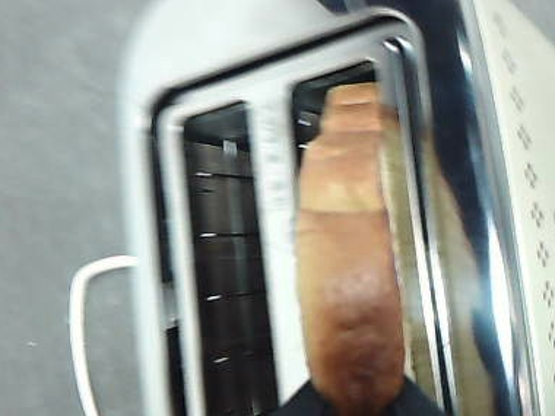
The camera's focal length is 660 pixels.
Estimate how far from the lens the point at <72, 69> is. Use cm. 59.2 centimetres.
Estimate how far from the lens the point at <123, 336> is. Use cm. 54.3 centimetres.
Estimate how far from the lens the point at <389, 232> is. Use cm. 11.1 centimetres.
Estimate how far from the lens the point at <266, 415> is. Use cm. 27.8 centimetres.
